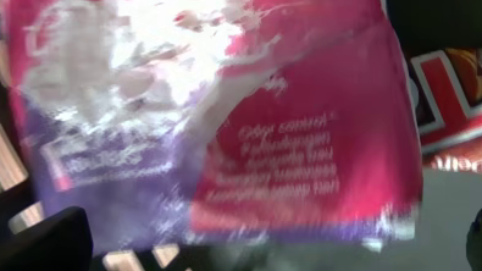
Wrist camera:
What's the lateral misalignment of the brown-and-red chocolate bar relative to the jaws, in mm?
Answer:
About 69 mm to the right.
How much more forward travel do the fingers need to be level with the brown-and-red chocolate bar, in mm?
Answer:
Approx. 53 mm.
